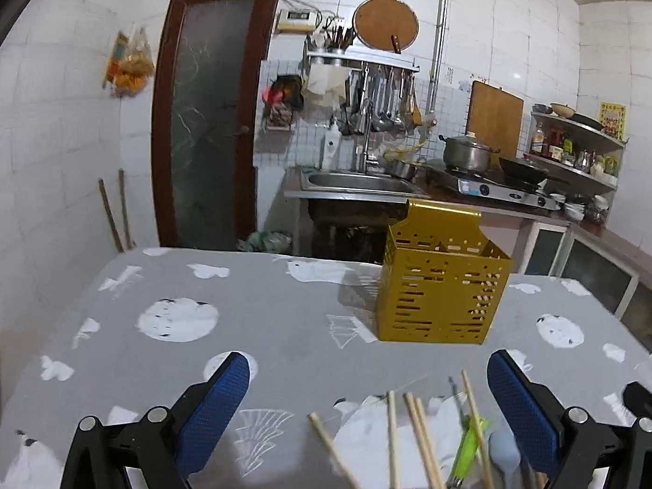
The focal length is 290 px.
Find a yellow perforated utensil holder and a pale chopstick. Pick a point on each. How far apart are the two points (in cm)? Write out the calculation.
Yellow perforated utensil holder: at (443, 278), depth: about 32.7 cm
Pale chopstick: at (487, 477), depth: about 19.7 cm
Difference in the image plane: about 18.1 cm
Depth difference = 32.7 - 19.7 = 13.0 cm
Distance = sqrt(difference in the image plane^2 + depth difference^2) = sqrt(18.1^2 + 13.0^2) = 22.3 cm
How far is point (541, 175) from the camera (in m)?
1.324
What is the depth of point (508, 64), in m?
1.371
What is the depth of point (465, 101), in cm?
146.0
